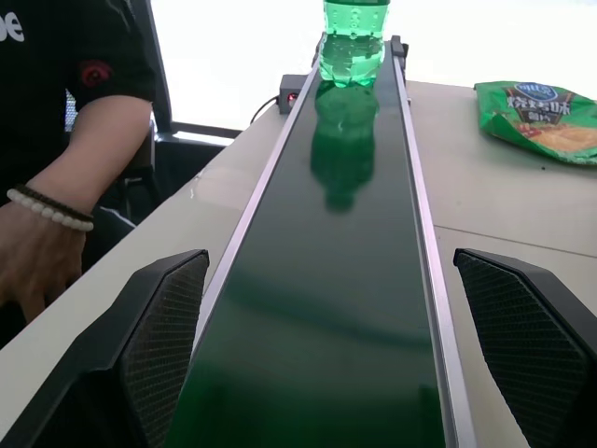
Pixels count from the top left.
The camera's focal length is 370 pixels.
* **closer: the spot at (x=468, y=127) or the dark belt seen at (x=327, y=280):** The dark belt seen at (x=327, y=280).
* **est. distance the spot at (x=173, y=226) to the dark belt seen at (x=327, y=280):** 19.8 centimeters.
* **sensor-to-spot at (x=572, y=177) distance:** 35.1 centimeters.
